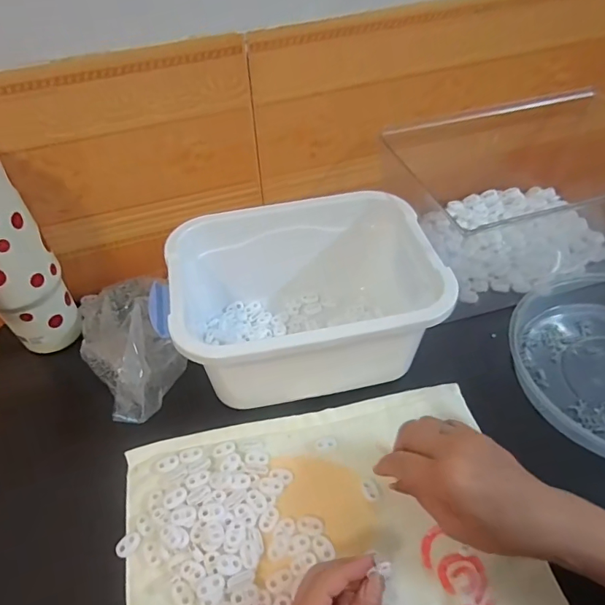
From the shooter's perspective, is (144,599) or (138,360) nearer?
(144,599)

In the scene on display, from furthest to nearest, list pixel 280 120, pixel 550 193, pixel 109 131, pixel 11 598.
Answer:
pixel 550 193, pixel 280 120, pixel 109 131, pixel 11 598

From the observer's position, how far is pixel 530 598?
1.066ft

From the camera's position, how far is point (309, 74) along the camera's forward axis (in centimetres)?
50.1

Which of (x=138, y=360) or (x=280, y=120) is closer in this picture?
(x=138, y=360)

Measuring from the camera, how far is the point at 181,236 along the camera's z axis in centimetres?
45.4

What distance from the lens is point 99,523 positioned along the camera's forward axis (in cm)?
50.5

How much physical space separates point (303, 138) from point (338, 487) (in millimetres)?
389

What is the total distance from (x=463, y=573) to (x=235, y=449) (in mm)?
222

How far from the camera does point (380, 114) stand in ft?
1.81

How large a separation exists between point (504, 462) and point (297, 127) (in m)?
0.41

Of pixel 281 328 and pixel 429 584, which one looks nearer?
pixel 429 584

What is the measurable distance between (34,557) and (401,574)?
1.191ft

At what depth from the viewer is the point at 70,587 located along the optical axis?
441mm

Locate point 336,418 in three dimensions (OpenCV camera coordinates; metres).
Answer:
(0.034, 0.117, 0.442)

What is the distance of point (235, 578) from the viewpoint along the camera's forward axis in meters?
0.33

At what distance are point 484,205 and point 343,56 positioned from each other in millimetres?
276

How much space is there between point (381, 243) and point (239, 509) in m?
0.32

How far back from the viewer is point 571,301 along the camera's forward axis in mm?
549

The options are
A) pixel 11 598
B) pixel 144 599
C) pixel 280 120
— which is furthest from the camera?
pixel 280 120

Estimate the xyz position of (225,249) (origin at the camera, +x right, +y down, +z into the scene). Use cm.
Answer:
(-8.5, -5.6, 50.3)

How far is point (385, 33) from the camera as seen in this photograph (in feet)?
1.58

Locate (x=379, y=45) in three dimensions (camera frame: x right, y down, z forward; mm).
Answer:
(76, -252, 492)
